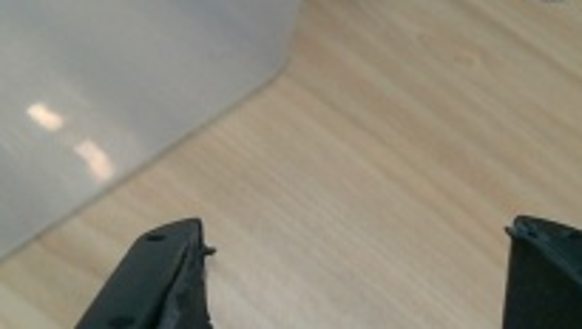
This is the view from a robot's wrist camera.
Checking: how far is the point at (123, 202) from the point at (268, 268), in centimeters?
5 centimeters
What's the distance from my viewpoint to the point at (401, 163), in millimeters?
236 millimeters
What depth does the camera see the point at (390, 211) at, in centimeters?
22 centimeters
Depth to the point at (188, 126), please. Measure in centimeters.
22 centimeters
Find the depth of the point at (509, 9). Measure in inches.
12 inches
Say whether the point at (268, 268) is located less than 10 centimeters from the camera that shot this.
no
